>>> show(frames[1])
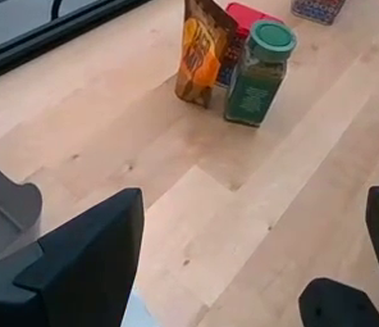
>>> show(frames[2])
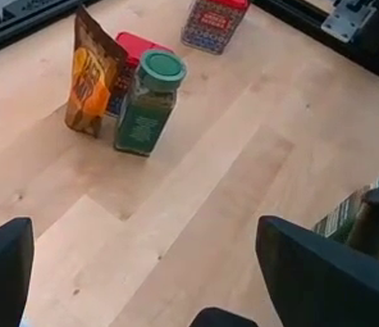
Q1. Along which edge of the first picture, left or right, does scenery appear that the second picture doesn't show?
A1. left

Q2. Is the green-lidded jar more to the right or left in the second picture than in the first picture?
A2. left

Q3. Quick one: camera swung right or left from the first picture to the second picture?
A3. right

